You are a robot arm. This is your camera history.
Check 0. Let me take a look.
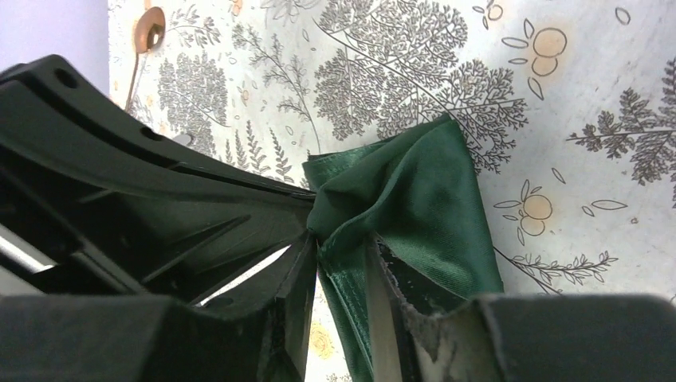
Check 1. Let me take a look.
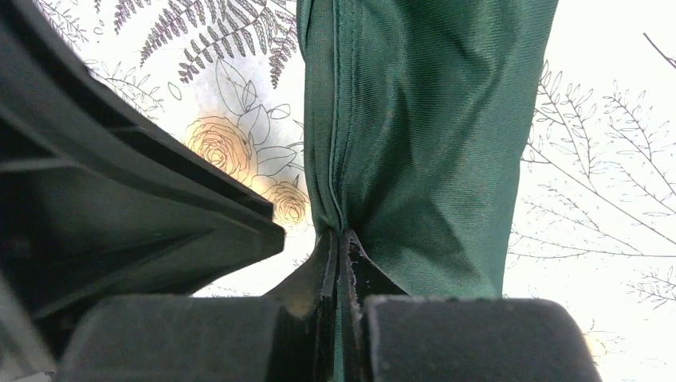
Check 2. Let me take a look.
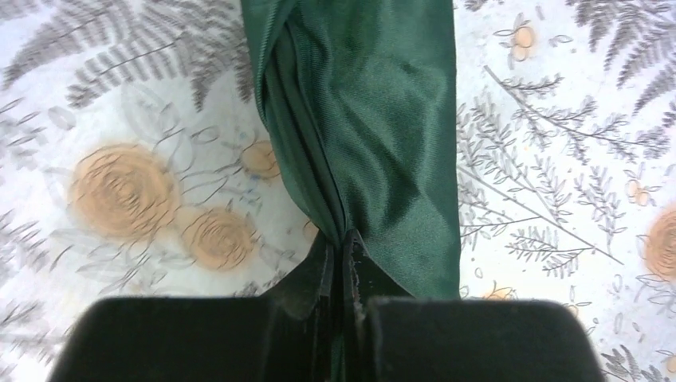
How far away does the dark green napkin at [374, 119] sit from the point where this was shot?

Approximately 14.8 cm.

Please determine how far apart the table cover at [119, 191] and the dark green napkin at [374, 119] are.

Approximately 10.9 cm.

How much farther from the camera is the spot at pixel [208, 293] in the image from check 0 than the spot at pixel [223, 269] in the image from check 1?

2.4 cm.

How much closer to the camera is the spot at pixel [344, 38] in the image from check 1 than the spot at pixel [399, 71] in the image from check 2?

2.4 cm.

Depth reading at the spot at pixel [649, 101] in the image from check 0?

Approximately 10.6 cm.

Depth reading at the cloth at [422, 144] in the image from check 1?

Approximately 13.0 cm.

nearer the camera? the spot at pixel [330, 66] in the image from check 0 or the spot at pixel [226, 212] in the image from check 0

The spot at pixel [226, 212] in the image from check 0.

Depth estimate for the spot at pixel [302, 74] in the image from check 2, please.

Approximately 13.9 cm.

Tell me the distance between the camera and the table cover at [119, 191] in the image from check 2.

Approximately 13.8 cm.

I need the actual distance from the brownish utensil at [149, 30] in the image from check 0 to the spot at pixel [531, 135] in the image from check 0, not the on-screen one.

Approximately 38.5 cm.

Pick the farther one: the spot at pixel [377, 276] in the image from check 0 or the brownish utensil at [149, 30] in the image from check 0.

The brownish utensil at [149, 30] in the image from check 0.

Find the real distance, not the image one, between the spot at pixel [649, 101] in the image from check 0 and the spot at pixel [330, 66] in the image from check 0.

Approximately 14.3 cm.

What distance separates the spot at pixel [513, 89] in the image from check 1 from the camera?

Approximately 11.9 cm.

